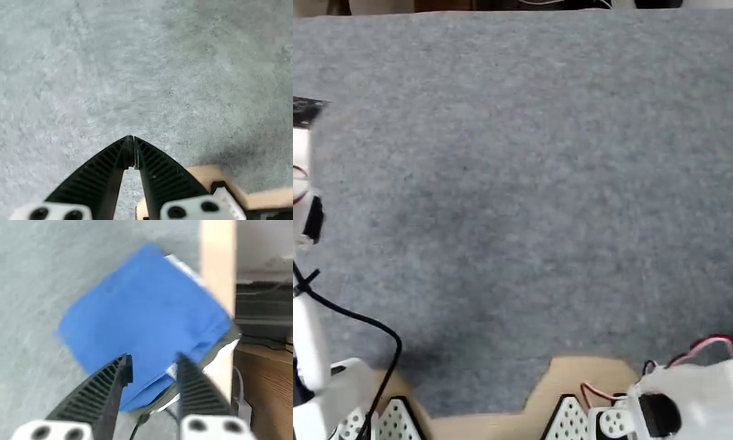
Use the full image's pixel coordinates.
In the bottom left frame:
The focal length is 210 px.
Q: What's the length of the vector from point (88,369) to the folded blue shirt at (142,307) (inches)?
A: 4.3 inches
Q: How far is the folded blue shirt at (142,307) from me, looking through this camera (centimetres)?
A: 26.0 centimetres
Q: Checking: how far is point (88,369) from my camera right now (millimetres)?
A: 275 millimetres
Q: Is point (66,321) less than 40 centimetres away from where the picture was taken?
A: yes
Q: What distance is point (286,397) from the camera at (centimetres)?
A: 42.4 centimetres
